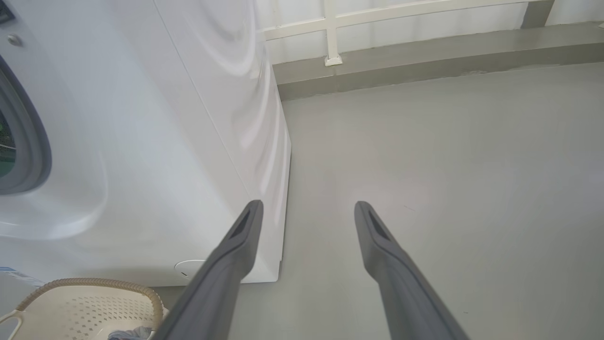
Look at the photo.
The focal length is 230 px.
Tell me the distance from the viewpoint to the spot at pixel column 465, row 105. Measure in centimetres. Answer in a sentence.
The spot at pixel column 465, row 105 lies at roughly 73 centimetres from the camera.

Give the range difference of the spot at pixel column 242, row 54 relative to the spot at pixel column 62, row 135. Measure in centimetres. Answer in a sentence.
From the viewpoint, the spot at pixel column 242, row 54 is farther than the spot at pixel column 62, row 135 by approximately 13 centimetres.

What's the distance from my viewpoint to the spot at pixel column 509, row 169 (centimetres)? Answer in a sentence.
From where the picture was taken, the spot at pixel column 509, row 169 is about 52 centimetres away.

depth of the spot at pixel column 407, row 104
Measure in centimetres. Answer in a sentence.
The distance from the camera to the spot at pixel column 407, row 104 is 79 centimetres.

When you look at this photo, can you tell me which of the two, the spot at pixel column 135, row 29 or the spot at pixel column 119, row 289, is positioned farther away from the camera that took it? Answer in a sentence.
Of the two, the spot at pixel column 135, row 29 and the spot at pixel column 119, row 289, the farther is the spot at pixel column 119, row 289.

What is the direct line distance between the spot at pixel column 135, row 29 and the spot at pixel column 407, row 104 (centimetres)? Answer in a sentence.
The spot at pixel column 135, row 29 and the spot at pixel column 407, row 104 sit about 82 centimetres from each other.

